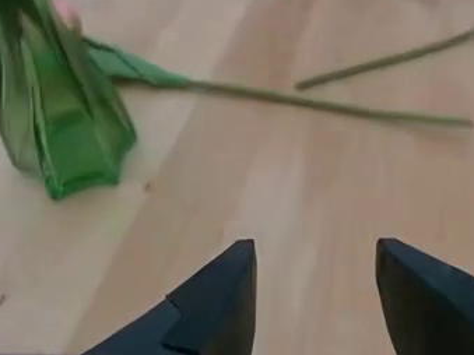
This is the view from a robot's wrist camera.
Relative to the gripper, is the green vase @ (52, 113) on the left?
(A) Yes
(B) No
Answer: (A) Yes
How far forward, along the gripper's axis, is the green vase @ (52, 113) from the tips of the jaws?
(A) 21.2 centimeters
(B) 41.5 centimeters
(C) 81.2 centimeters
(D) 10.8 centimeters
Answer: (D) 10.8 centimeters
